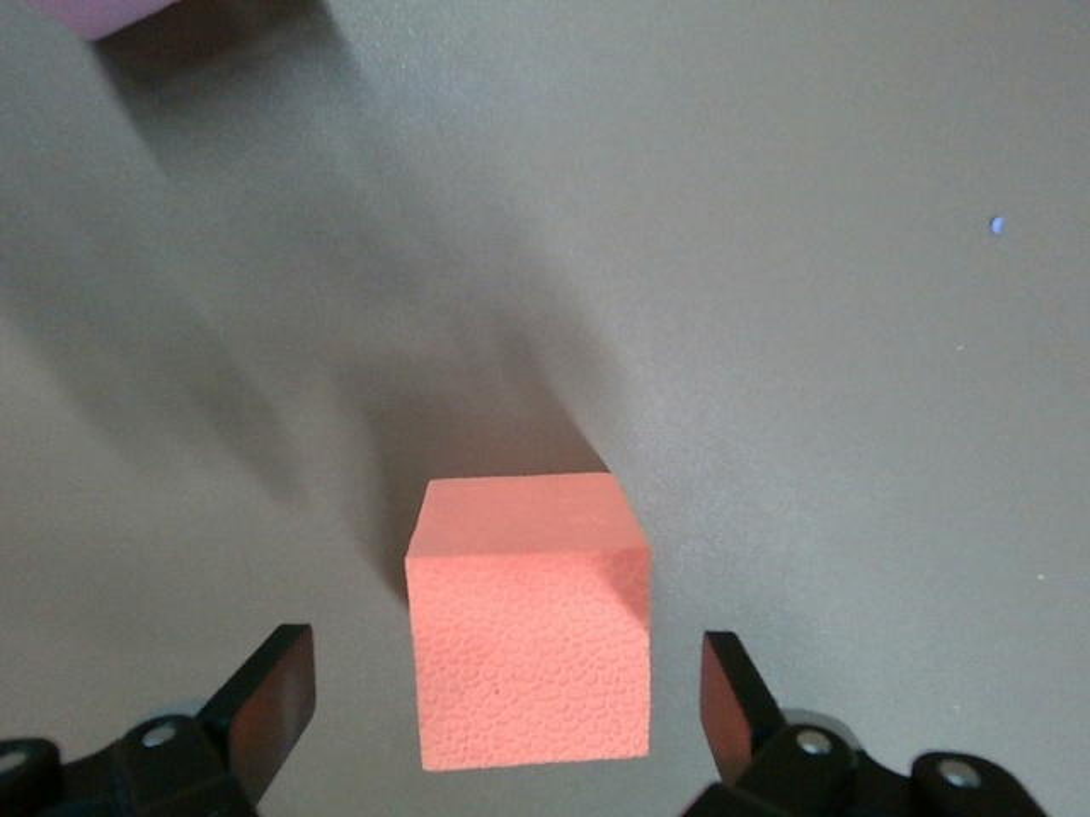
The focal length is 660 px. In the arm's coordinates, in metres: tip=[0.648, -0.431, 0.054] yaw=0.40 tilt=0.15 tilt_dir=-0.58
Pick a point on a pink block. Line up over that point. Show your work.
Pink block: pixel (528, 569)
Going straight down, the gripper lands at: (508, 665)
Offset right in the image ~ 0.005 m
Offset up in the image ~ 0.028 m
Image right, in the arm's axes = (cos(yaw), sin(yaw)) = (cos(0.40), sin(0.40)) = (0.921, 0.389)
Image up, in the arm's axes = (-sin(yaw), cos(yaw)) = (-0.389, 0.921)
Move = offset right * image right + offset up * image up = 0.005 * (0.921, 0.389) + 0.028 * (-0.389, 0.921) = (-0.006, 0.028) m
New position = tip + move = (0.648, -0.431) + (-0.006, 0.028) = (0.642, -0.403) m
Length of the move = sqrt((-0.006)**2 + 0.028**2) = 0.029 m
Lined up before moving (within 0.02 m)? 0.029 >= 0.02, so no
